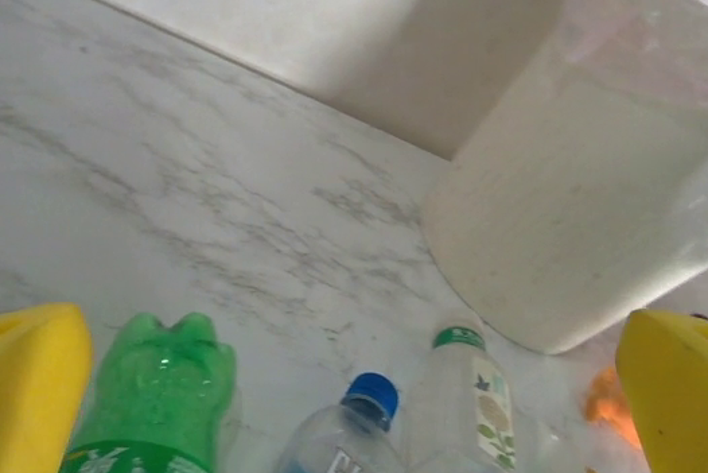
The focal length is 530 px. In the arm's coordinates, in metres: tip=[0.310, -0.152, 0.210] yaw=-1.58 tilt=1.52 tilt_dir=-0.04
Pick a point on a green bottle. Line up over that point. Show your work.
Green bottle: pixel (144, 441)
Where the gripper would land: below the image
Gap right in the image ≈ -0.003 m
Gap up in the image ≈ 0.044 m
Image right, in the arm's axes = (cos(yaw), sin(yaw)) = (cos(-1.58), sin(-1.58)) = (-0.009, -1.000)
Image up, in the arm's axes = (-sin(yaw), cos(yaw)) = (1.000, -0.009)
Move = gap right · image right + gap up · image up = -0.003 · (-0.009, -1.000) + 0.044 · (1.000, -0.009) = (0.044, 0.003) m
New position = tip + move = (0.310, -0.152) + (0.044, 0.003) = (0.354, -0.149) m
Length of the move = √(0.044² + 0.003²) = 0.044 m
Lined up before moving (within 0.02 m)? 0.044 ≥ 0.02, so no
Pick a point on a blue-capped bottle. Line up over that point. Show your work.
Blue-capped bottle: pixel (339, 454)
Where the gripper would land: below the image
Gap right in the image ≈ 0.085 m
Gap up in the image ≈ 0.069 m
Image right, in the arm's axes = (cos(yaw), sin(yaw)) = (cos(-1.58), sin(-1.58)) = (-0.009, -1.000)
Image up, in the arm's axes = (-sin(yaw), cos(yaw)) = (1.000, -0.009)
Move = gap right · image right + gap up · image up = 0.085 · (-0.009, -1.000) + 0.069 · (1.000, -0.009) = (0.068, -0.086) m
New position = tip + move = (0.310, -0.152) + (0.068, -0.086) = (0.378, -0.238) m
Length of the move = √(0.068² + (-0.086)²) = 0.110 m
Lined up before moving (within 0.02 m)? 0.110 ≥ 0.02, so no
